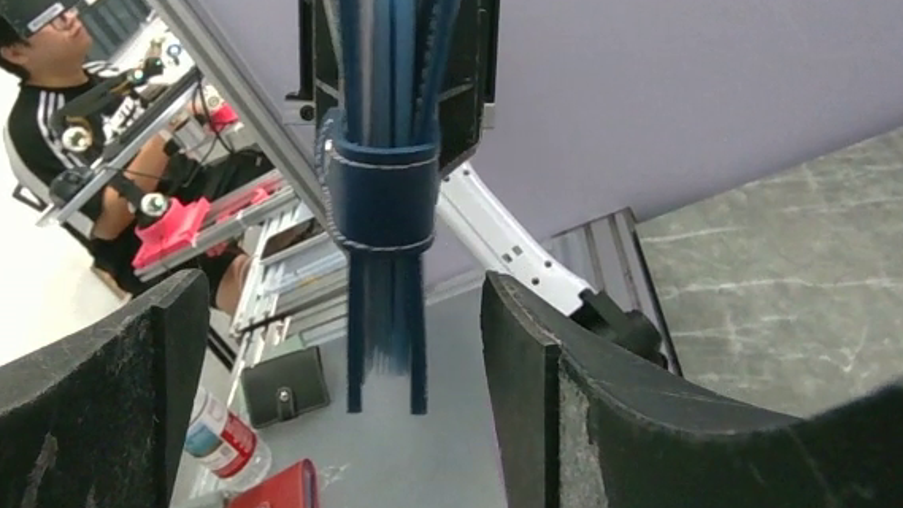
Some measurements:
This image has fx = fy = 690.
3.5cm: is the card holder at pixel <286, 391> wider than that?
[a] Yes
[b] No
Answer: [a] Yes
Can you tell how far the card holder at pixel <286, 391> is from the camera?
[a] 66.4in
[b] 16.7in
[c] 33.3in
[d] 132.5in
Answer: [c] 33.3in
